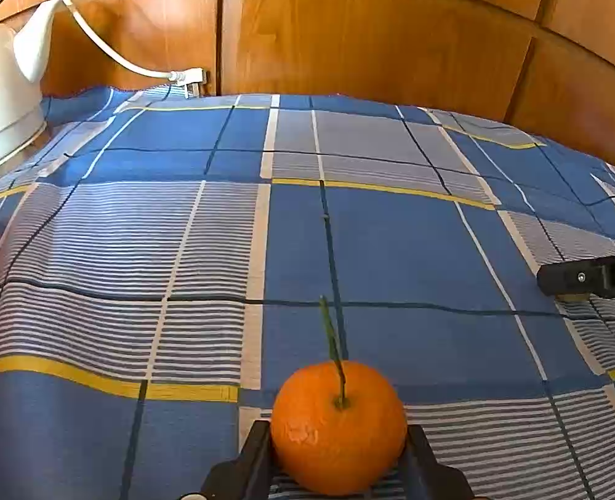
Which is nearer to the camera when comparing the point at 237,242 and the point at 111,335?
the point at 111,335

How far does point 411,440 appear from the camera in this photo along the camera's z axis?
0.093 m

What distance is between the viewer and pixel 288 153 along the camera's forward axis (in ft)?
0.939

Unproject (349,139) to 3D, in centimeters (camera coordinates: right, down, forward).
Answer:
(3.5, -9.8, 32.1)

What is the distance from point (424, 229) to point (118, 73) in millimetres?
417

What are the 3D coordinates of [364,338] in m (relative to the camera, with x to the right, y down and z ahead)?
(0.024, 0.037, 0.155)

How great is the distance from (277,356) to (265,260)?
0.058 m

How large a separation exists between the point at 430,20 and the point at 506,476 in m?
0.473

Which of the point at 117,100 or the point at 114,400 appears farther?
the point at 117,100

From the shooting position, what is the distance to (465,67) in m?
0.426

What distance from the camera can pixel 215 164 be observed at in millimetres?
262

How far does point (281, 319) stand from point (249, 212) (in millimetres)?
83

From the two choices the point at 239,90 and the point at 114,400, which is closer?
the point at 114,400

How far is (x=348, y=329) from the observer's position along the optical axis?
15.8 cm

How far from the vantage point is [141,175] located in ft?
0.807

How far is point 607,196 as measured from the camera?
304mm

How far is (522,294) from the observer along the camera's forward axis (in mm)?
191

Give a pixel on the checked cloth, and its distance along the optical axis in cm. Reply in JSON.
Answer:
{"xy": [400, 249], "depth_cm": 20.8}
